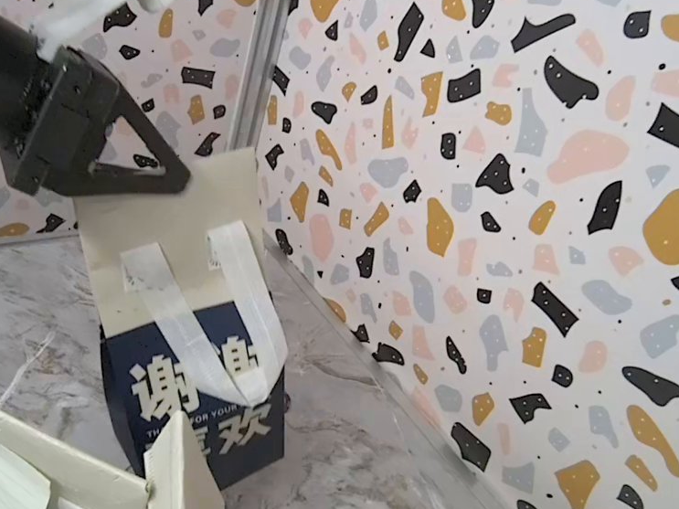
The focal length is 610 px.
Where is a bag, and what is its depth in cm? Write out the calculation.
Position in the image: (195, 347)
Edges: (101, 339), (275, 311)
Size in pixels = √((275 − 101)² + (339 − 311)²) = 176 px
Physical size ≈ 11.9 cm
Distance from the camera = focal length × physical size / size in pixels = 610 × 11.9 / 176 = 41.2 cm
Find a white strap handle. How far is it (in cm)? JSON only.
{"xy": [243, 389], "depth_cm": 44.6}
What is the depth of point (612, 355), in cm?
57.5
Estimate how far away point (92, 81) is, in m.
0.303
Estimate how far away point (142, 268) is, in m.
0.392
